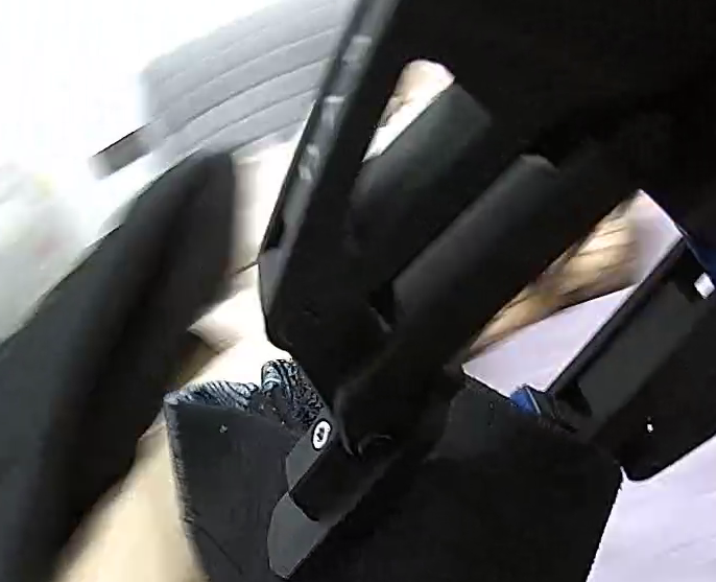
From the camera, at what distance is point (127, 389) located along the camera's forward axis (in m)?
0.435

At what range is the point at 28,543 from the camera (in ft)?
1.167

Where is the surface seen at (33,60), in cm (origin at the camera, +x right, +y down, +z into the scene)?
(-103.9, -79.1, 180.2)

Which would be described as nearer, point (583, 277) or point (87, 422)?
point (87, 422)

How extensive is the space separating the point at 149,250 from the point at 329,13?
4.430 ft

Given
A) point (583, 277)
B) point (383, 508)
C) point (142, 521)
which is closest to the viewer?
point (383, 508)

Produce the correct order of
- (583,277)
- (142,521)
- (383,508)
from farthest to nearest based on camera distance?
(583,277)
(142,521)
(383,508)

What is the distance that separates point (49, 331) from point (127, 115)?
159.4 centimetres

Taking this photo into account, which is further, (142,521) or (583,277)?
(583,277)

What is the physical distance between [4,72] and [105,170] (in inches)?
21.13

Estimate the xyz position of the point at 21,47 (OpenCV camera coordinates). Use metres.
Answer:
(-1.080, -0.836, 1.776)

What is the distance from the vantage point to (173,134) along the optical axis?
1.735 metres

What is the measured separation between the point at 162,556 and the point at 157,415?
0.102 meters

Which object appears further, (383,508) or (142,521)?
(142,521)

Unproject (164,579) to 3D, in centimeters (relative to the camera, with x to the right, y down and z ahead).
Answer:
(-12.6, 17.1, 36.1)

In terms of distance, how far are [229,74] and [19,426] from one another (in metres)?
1.469

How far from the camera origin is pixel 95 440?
41.2 cm

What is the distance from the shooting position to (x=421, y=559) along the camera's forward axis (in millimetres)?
107

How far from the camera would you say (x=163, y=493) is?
0.390 meters

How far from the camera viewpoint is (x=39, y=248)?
1.681 metres

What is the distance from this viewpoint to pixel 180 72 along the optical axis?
5.582 feet

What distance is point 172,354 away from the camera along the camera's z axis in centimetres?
46.2

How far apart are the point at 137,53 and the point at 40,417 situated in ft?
5.456
